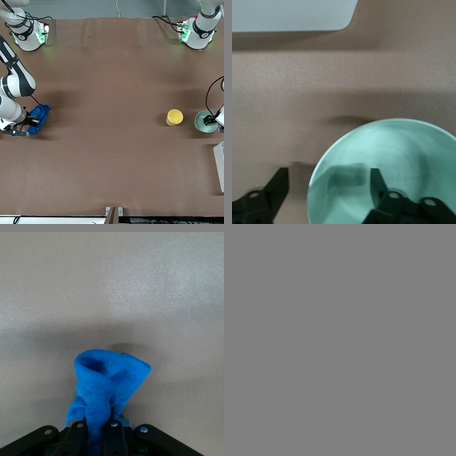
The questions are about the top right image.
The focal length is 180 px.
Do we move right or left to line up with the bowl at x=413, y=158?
Right.

